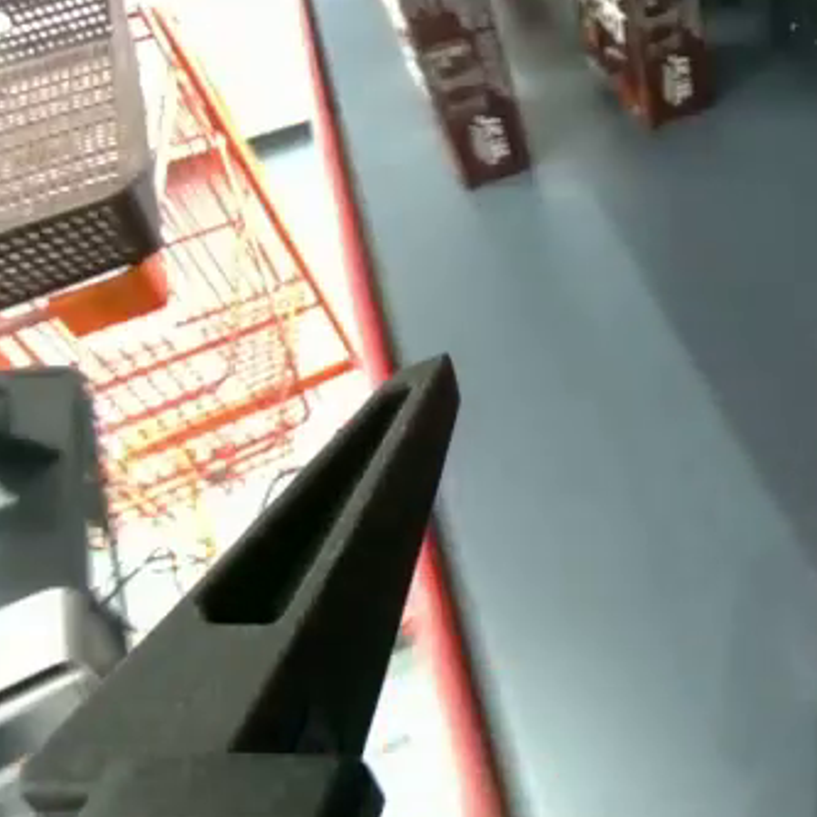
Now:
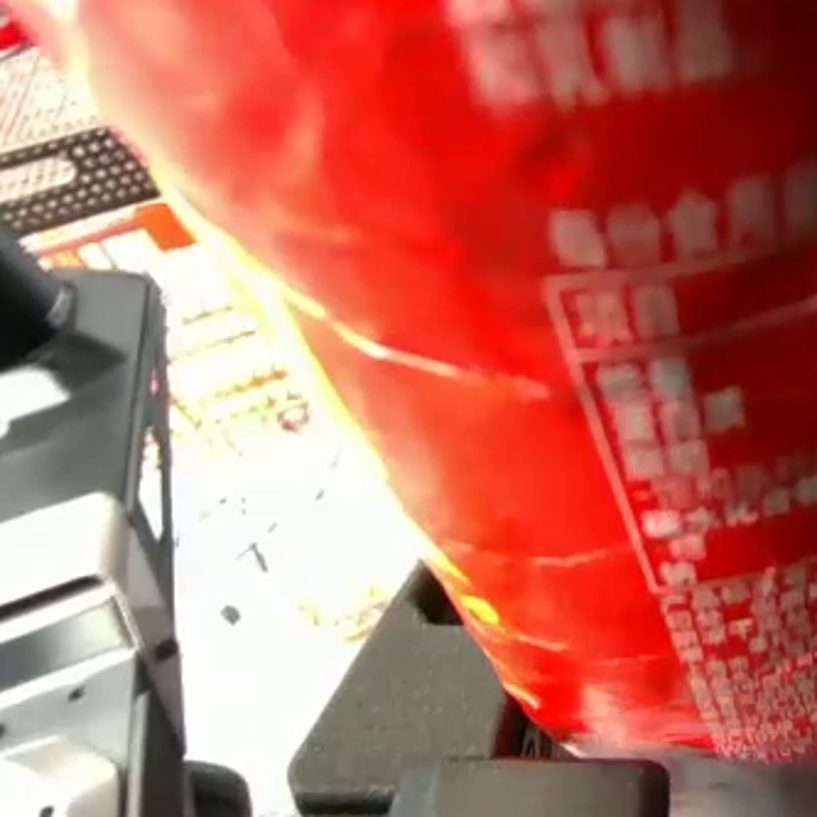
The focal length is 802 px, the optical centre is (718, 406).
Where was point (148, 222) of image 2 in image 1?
[67, 308]
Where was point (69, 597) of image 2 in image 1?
[44, 683]
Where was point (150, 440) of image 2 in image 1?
[93, 529]
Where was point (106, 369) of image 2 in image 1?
[43, 470]
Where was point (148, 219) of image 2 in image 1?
[69, 304]
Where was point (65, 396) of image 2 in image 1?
[7, 498]
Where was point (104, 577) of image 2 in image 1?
[75, 662]
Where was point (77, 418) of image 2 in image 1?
[22, 520]
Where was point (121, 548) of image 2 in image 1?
[83, 630]
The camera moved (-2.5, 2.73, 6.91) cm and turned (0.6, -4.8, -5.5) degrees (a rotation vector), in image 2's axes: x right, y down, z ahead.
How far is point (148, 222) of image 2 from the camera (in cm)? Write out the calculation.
Match in image 1: (67, 308)
Lens distortion: too large to triangulate
Depth by eye ≈ 63.4 cm
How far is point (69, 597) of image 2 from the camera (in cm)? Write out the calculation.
Match in image 1: (44, 683)
Lens distortion: too large to triangulate
Depth by eye ≈ 37.4 cm
